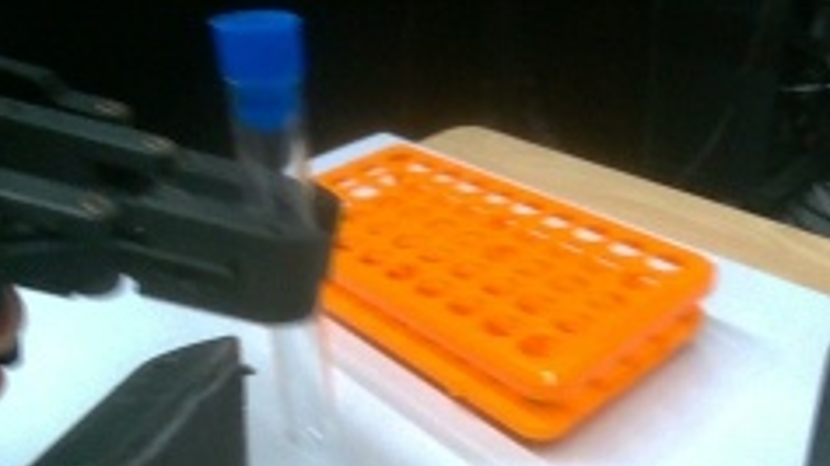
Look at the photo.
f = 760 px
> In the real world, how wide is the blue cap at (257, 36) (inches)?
0.6in
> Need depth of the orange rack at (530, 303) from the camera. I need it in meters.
0.348m
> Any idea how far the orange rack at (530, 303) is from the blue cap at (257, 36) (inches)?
8.6in
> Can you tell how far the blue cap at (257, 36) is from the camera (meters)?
0.146m
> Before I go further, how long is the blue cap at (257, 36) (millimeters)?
22mm
